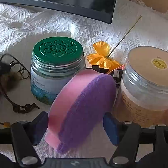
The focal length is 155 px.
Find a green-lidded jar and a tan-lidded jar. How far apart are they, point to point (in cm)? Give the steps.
Green-lidded jar: pixel (58, 67), depth: about 18.0 cm
Tan-lidded jar: pixel (153, 84), depth: about 13.2 cm
Gap in the image plane: about 9.6 cm
Depth gap = 18.0 - 13.2 = 4.8 cm
Straight-line distance = sqrt(gap in the image plane^2 + depth gap^2) = sqrt(9.6^2 + 4.8^2) = 10.7 cm
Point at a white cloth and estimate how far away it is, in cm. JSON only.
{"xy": [11, 28], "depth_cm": 31.2}
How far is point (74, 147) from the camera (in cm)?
17.0
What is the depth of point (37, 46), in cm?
20.0
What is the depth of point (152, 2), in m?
0.32
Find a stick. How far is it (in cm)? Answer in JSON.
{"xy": [126, 35], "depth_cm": 32.2}
